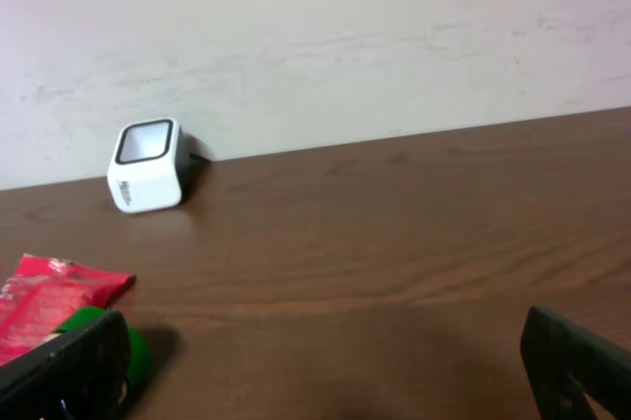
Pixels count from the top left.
the red pouch at x=54, y=286 side-to-side offset: left 24.0 centimeters
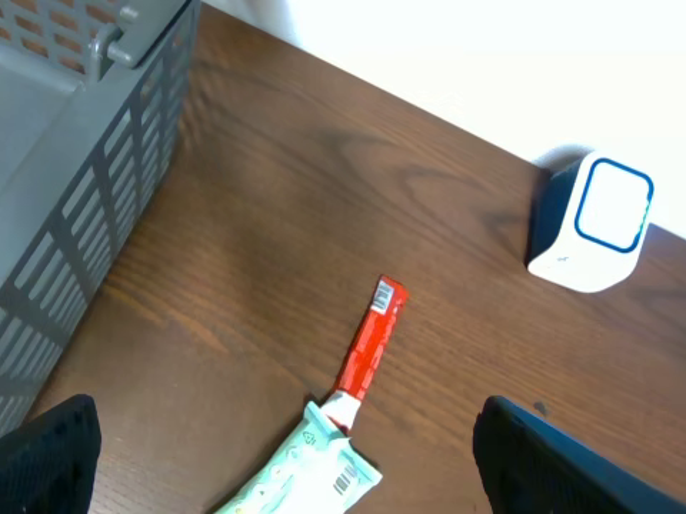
the pale green pouch side-to-side offset: right 2.7 centimeters
